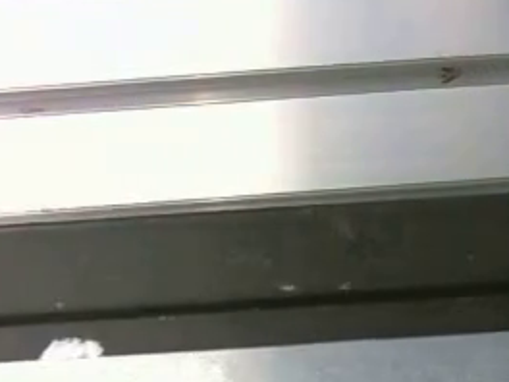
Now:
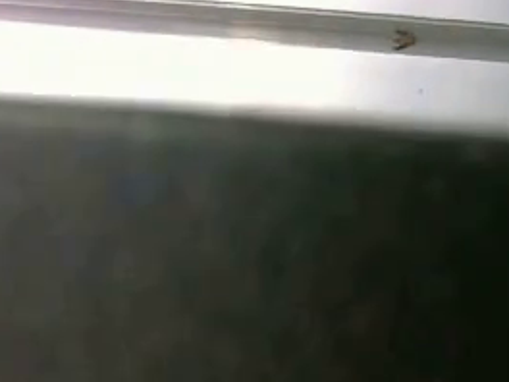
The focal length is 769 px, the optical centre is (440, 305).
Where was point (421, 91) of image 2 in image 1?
[468, 114]
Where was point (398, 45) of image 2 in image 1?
[445, 79]
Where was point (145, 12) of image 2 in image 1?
[238, 83]
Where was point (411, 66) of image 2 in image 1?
[457, 96]
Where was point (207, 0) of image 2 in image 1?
[286, 66]
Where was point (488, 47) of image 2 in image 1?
out of view
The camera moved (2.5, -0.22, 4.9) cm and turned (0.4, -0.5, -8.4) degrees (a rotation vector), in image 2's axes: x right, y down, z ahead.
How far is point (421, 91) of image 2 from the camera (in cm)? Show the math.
Match in image 1: (468, 114)
Lens distortion: small
With the camera's turn undone = (468, 114) rotated by (-0.4, 0.5, 8.4) degrees = (502, 126)
Shift in x = 502 − 421 = 81 px
Pixels from centre = 502 − 440 = 62 px
Depth = (focal length × move right − pixels from centre × move ahead) ÷ shift = (769 × 2.5 − 62 × 4.9) ÷ 81 = (1922.5 − 303.8) ÷ 81 = 1618.7 ÷ 81 = 20.0 cm
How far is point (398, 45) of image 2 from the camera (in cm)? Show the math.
Match in image 1: (445, 79)
Lens distortion: small
With the camera's turn undone = (445, 79) rotated by (-0.4, 0.5, 8.4) degrees = (484, 88)
Shift in x = 484 − 398 = 86 px
Pixels from centre = 484 − 440 = 44 px
Depth = (focal length × move right − pixels from centre × move ahead) ÷ shift = (769 × 2.5 − 44 × 4.9) ÷ 86 = (1922.5 − 215.6) ÷ 86 = 1706.9 ÷ 86 = 19.8 cm
